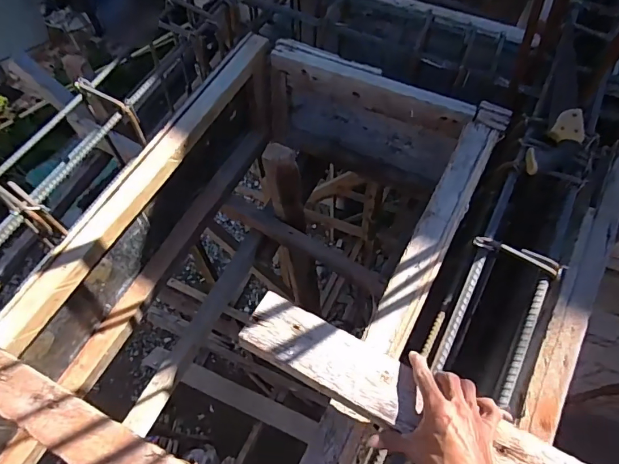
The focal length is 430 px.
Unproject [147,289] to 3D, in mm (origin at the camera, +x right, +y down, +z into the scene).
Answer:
(-367, 130, 981)

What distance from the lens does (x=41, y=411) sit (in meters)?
0.569

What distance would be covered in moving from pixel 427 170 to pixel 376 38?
14.01 inches

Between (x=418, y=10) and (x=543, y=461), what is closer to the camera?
(x=543, y=461)

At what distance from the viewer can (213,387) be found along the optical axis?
233.8 cm

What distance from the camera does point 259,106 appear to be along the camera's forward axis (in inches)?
43.58

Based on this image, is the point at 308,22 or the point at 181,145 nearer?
the point at 181,145

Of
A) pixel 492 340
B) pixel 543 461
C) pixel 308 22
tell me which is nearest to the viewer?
pixel 543 461

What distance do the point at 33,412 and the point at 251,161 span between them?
0.774 m

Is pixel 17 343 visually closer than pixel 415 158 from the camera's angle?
Yes

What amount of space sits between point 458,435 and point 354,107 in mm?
769

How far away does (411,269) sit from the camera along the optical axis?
0.713 m

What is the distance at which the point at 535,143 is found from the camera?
0.767m

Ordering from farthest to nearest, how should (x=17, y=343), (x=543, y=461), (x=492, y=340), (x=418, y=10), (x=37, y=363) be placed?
1. (x=418, y=10)
2. (x=492, y=340)
3. (x=37, y=363)
4. (x=17, y=343)
5. (x=543, y=461)

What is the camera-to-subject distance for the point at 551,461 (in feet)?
1.580

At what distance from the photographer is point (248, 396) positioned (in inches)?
92.69

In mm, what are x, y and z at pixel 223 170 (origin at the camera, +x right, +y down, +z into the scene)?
(-224, -160, 1127)

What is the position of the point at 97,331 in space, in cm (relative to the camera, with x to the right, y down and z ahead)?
(-45.5, 21.3, 92.7)

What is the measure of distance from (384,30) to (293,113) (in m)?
0.296

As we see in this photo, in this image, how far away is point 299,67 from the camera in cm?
95.7

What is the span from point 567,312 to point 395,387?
35.6 centimetres

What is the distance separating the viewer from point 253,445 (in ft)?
7.365

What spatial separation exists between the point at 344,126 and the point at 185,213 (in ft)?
1.499
